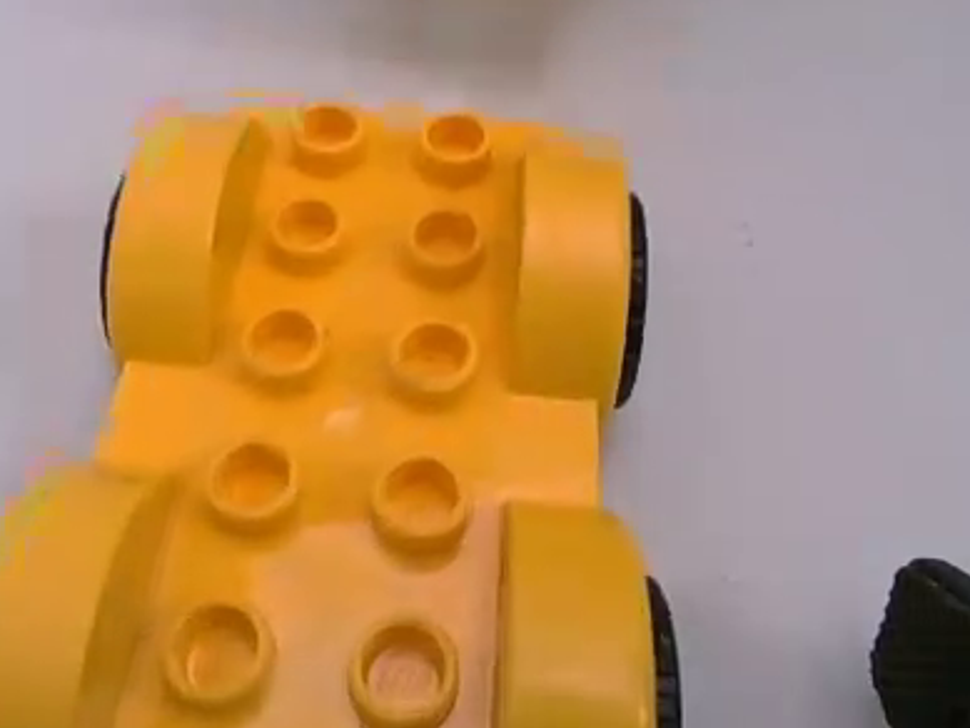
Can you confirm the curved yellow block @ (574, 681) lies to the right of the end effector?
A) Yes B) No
A)
